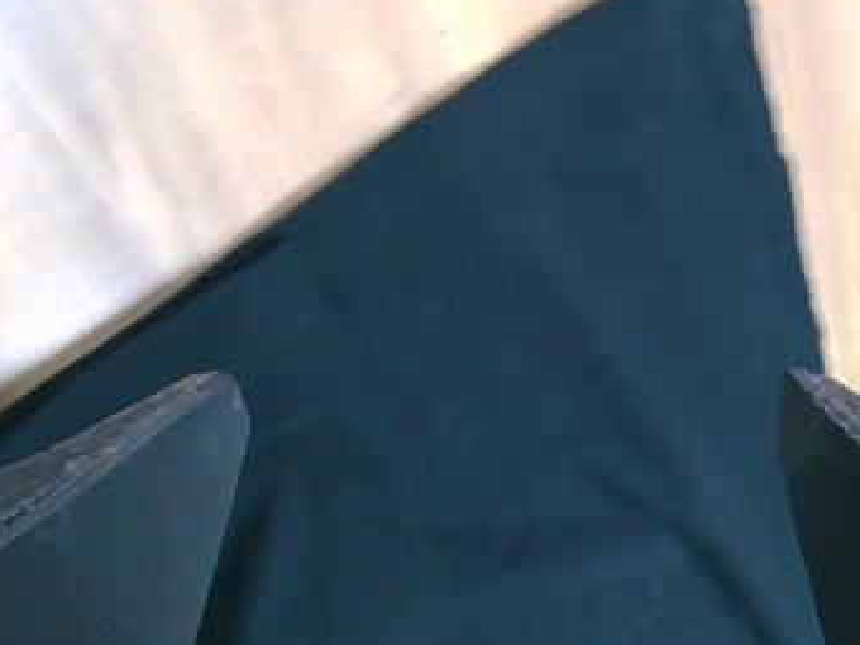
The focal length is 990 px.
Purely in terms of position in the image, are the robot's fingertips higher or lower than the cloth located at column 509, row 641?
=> higher
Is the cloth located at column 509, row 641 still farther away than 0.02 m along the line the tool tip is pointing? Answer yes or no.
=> yes
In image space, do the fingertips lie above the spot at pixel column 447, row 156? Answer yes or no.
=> no
